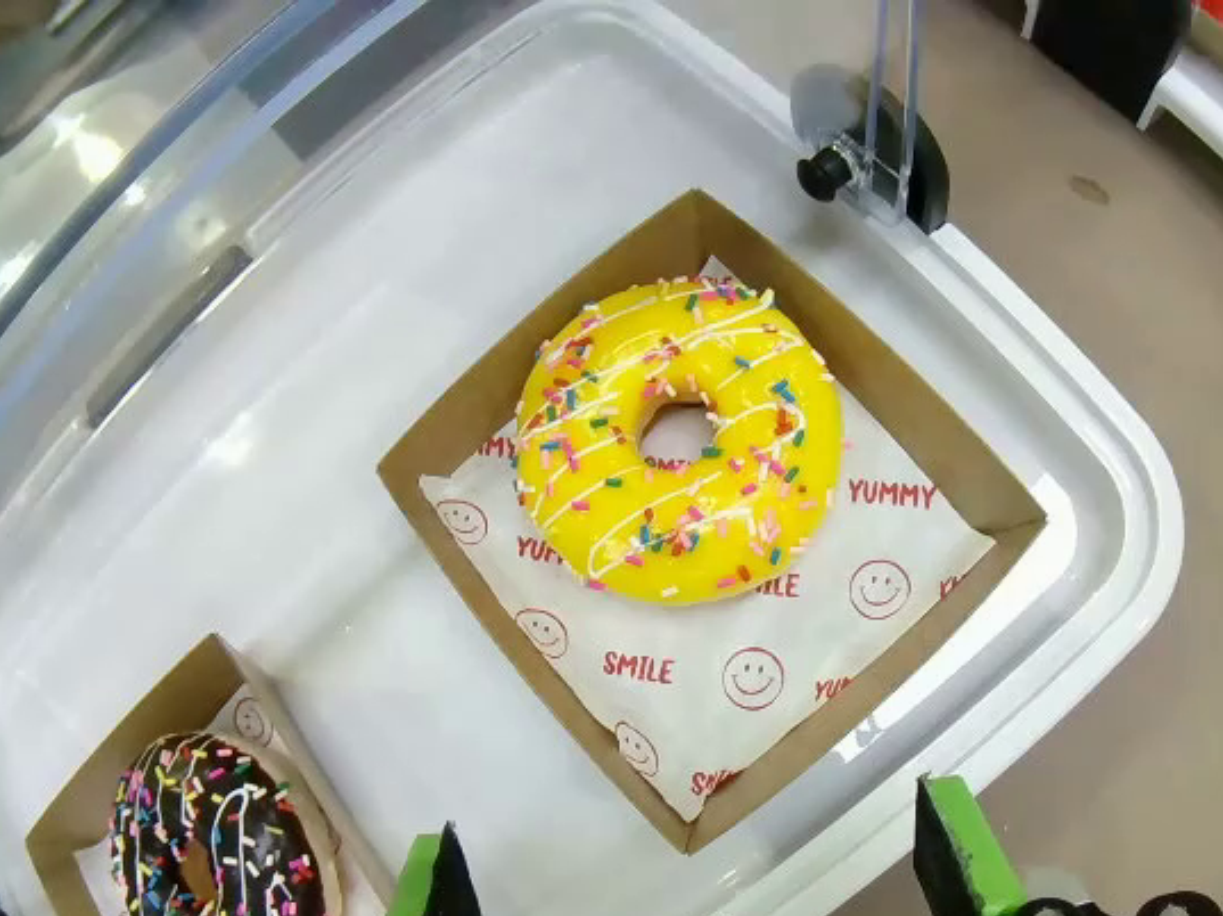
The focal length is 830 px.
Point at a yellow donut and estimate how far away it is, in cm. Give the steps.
Position in the image: (695, 534)
Edge pixels: (518, 440), (841, 440)
Apparent size = 841 − 518 = 323 px
Actual size ≈ 8.8 cm
Distance = focal length × actual size ÷ apparent size = 830 × 8.8 ÷ 323 = 22.6 cm
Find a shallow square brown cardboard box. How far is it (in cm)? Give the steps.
Position in the image: (695, 229)
Edge pixels: (528, 317), (879, 700)
Apparent size = √((879 − 528)² + (700 − 317)²) = 520 px
Actual size ≈ 14.6 cm
Distance = focal length × actual size ÷ apparent size = 830 × 14.6 ÷ 520 = 23.3 cm
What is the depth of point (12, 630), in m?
0.293
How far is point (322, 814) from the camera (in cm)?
23.2
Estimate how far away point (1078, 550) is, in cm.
21.8
